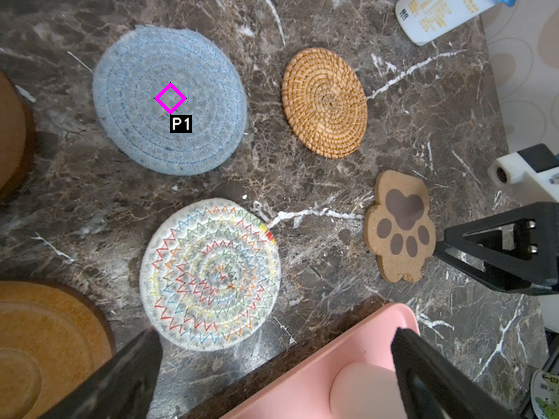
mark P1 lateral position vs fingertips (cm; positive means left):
7.9
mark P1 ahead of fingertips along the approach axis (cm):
12.8
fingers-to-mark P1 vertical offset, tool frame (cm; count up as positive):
7.8
